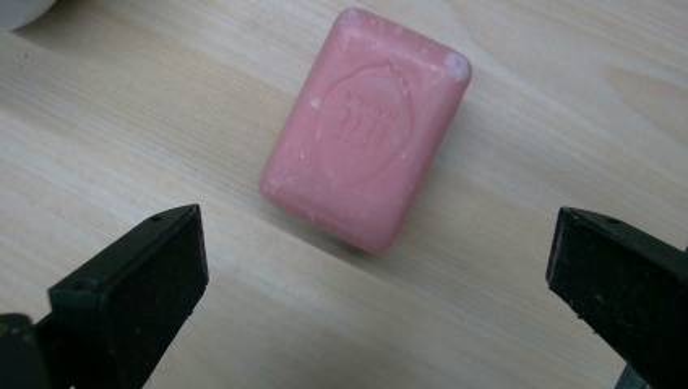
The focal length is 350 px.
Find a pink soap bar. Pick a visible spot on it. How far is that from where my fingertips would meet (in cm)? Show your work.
Where the fingertips would meet: at (371, 214), depth ≈ 11.2 cm
Pink soap bar: at (380, 94), depth ≈ 11.9 cm
Forward = object depth - fingertip depth = 11.9 - 11.2 = 0.7 cm
Right of the fingertips ≈ 0.4 cm
Down from the fingertips ≈ -4.0 cm
Total distance = sqrt(forward^2 + right^2 + down^2) = sqrt(0.7^2 + 0.4^2 + (-4.0)^2) = 4.1 cm
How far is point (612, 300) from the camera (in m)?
0.072
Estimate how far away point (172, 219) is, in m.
0.079
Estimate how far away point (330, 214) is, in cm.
12.1
